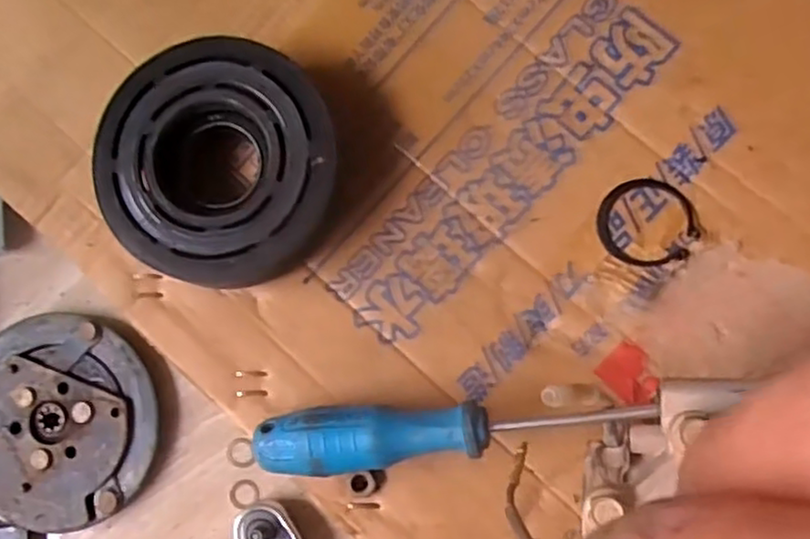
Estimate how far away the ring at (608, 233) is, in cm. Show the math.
Edges: (595, 228), (702, 228)
Real size ≈ 4.5 cm
Size in the image = 702 − 595 = 107 px
Focal length ≈ 700 px
Depth = focal length × real size / size in the image = 700 × 4.5 / 107 = 29.4 cm
